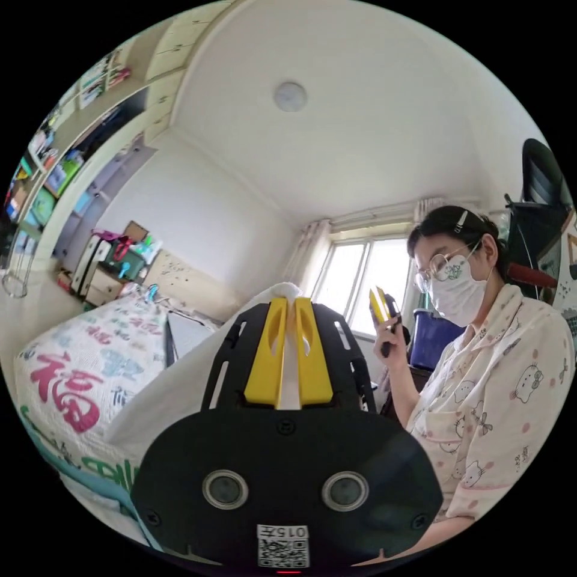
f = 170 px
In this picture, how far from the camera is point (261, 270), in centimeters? 460 cm
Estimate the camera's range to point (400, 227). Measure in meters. 3.02 m
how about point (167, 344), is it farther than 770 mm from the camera yes
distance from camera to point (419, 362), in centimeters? 118 cm
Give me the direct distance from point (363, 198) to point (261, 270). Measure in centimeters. 317 cm
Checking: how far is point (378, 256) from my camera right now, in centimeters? 338 cm
